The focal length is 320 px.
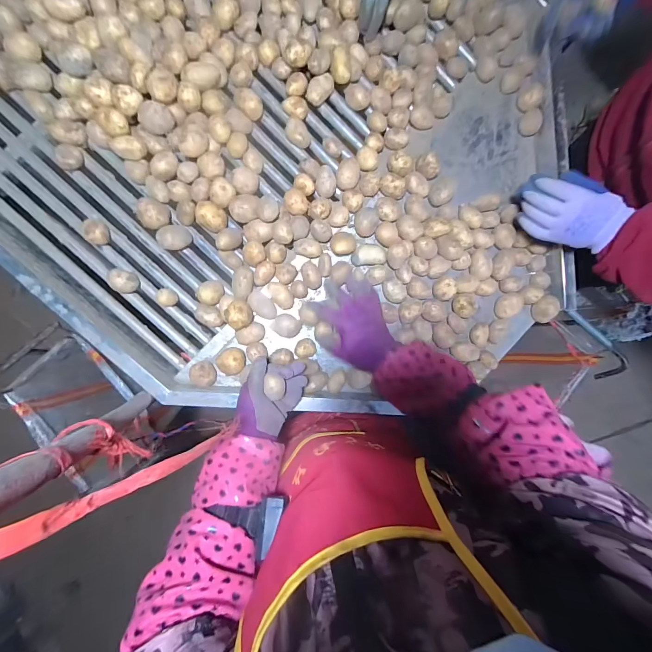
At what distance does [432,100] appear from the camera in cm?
61.5

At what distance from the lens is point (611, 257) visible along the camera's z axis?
505 millimetres

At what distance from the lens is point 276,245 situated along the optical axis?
571 mm

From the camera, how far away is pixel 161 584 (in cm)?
35.0

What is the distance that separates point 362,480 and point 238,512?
192 millimetres

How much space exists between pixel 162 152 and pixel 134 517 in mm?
1542

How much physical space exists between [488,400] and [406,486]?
16.6cm

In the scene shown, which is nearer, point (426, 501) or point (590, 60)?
point (426, 501)

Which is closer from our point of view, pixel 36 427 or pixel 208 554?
pixel 208 554

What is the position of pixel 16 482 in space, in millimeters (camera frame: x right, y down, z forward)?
(-209, 105, 215)

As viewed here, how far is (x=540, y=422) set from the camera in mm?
342

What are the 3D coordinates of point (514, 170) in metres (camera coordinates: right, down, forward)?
(0.390, -0.323, 0.661)

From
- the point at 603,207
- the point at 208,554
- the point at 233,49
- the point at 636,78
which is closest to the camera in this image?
the point at 208,554

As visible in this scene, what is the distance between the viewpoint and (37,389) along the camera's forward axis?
73.9cm

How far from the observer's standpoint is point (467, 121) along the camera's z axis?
2.093ft

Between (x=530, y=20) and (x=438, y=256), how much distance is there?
51.5 centimetres

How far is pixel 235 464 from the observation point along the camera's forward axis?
416 mm

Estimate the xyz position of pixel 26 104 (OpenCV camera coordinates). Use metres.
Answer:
(-0.518, -0.383, 0.551)

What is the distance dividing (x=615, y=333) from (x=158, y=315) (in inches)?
59.75

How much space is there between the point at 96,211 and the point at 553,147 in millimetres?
870

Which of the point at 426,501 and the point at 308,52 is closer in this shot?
the point at 426,501

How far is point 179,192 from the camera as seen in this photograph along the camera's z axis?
549 mm

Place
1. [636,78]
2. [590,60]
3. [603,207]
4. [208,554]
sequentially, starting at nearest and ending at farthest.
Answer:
[208,554] < [603,207] < [636,78] < [590,60]
